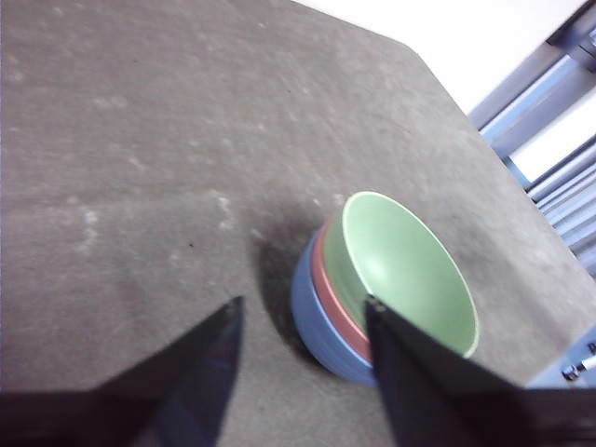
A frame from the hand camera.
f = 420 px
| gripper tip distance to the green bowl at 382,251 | 30cm. |
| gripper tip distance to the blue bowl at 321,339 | 19cm. |
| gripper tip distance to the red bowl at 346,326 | 17cm. |
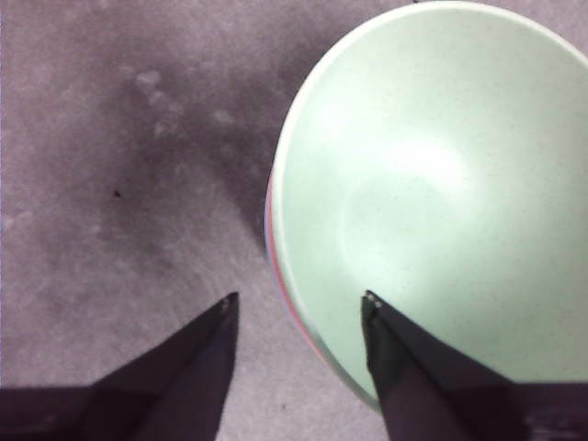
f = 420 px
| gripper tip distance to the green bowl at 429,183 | 13cm. |
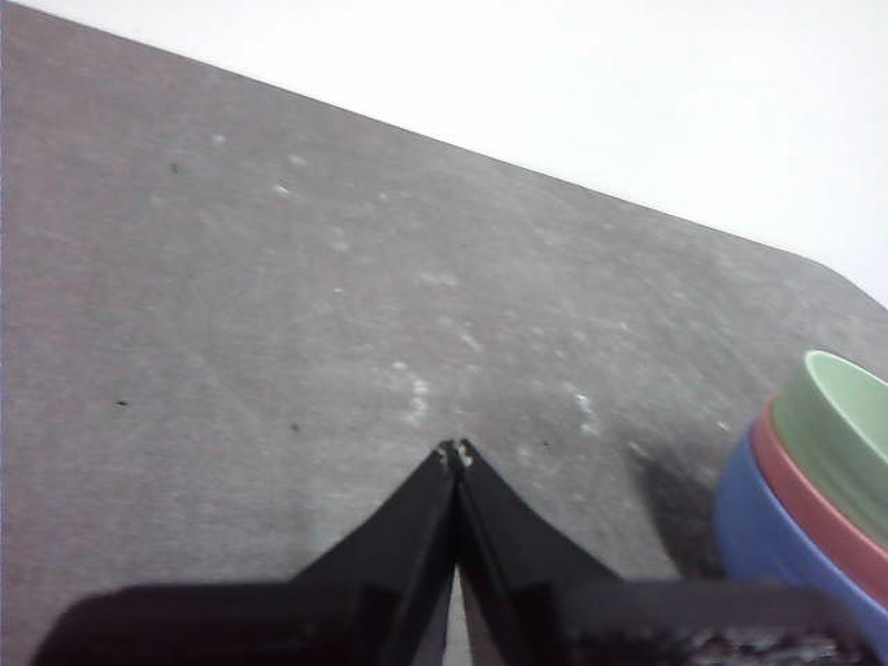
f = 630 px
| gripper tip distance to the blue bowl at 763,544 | 21cm. |
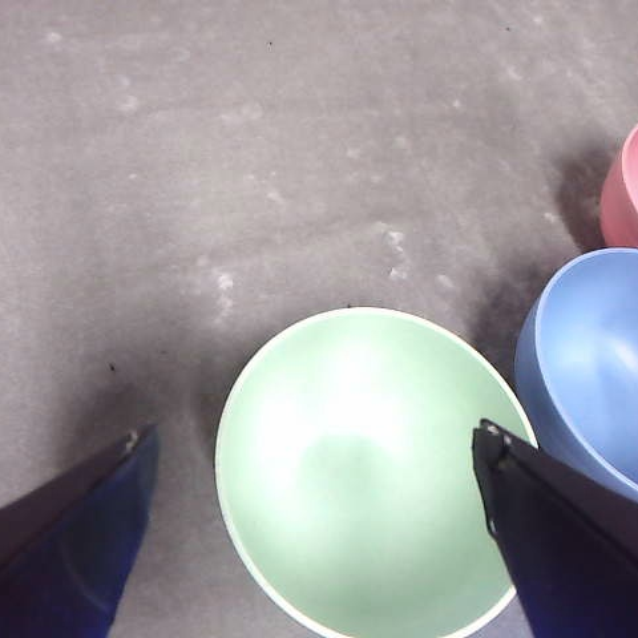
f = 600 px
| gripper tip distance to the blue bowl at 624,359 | 33cm. |
